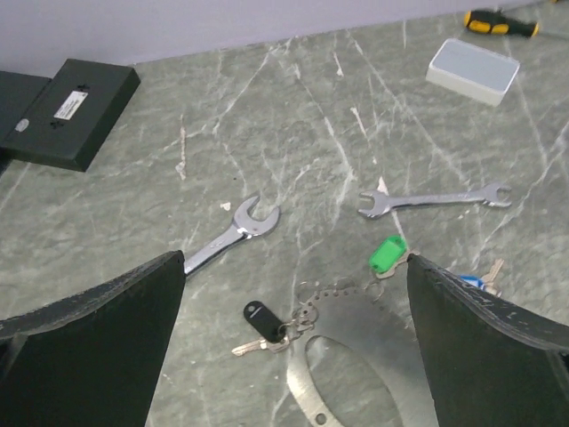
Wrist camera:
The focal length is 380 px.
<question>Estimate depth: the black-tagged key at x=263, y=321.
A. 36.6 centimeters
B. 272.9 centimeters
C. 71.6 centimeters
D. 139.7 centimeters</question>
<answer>A</answer>
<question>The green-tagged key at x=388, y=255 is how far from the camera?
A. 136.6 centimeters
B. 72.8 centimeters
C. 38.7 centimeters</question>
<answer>C</answer>
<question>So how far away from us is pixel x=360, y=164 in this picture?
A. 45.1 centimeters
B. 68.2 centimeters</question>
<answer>A</answer>
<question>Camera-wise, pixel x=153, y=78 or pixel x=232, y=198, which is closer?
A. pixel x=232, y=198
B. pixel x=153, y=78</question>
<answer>A</answer>
